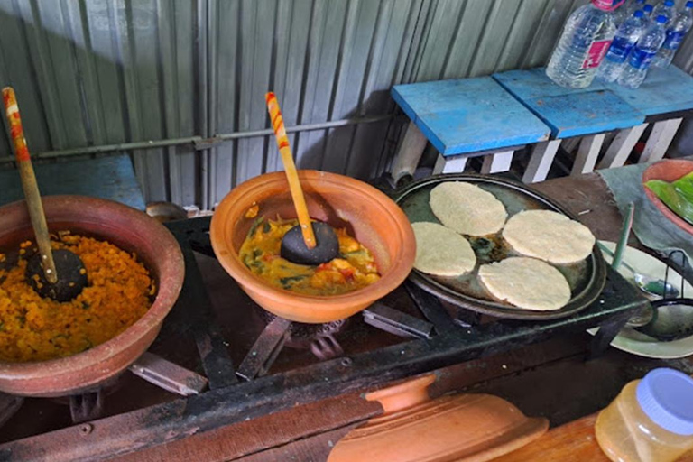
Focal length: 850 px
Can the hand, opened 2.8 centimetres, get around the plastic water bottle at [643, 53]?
nope
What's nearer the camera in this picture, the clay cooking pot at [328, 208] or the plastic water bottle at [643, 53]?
The clay cooking pot is nearer.
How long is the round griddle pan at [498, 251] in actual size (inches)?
Around 14.7 inches long.
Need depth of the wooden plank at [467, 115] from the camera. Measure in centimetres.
The depth is 210.3 centimetres.
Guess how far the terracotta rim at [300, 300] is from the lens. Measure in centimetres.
115.6 centimetres.
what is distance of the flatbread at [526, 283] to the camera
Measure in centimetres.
I'd estimate 135.2 centimetres.
